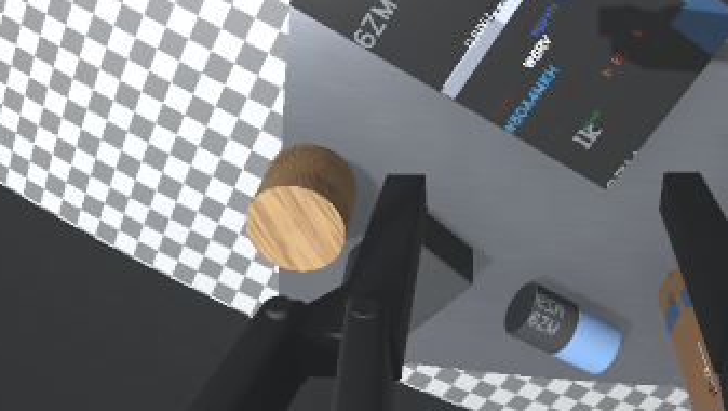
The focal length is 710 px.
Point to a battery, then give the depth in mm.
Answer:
(562, 327), 376 mm

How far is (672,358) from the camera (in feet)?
1.375

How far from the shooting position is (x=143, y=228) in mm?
417

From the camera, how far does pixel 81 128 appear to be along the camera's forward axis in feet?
1.268

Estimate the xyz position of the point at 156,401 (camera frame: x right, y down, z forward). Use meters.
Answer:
(-0.505, 0.467, 1.619)

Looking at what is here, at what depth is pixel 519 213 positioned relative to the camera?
0.375 m

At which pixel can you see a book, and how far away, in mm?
[480, 1], 300 mm

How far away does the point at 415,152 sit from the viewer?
0.364 meters

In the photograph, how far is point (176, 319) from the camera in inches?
57.50

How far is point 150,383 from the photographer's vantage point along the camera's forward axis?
5.211 feet

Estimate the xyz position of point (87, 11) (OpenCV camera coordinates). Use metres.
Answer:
(-0.149, -0.098, 0.348)

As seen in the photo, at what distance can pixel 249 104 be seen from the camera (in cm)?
36.4

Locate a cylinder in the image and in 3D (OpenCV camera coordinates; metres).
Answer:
[303,208], at (-0.029, 0.002, 0.339)
